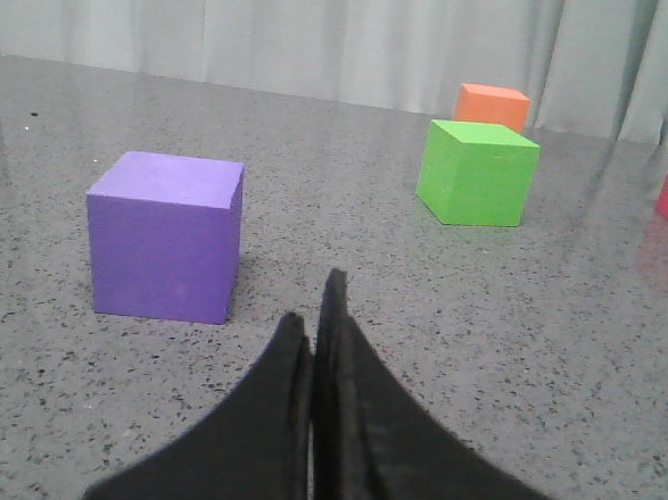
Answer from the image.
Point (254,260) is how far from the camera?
32.0 centimetres

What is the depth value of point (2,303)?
25.5 centimetres

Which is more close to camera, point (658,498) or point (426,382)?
Point (658,498)

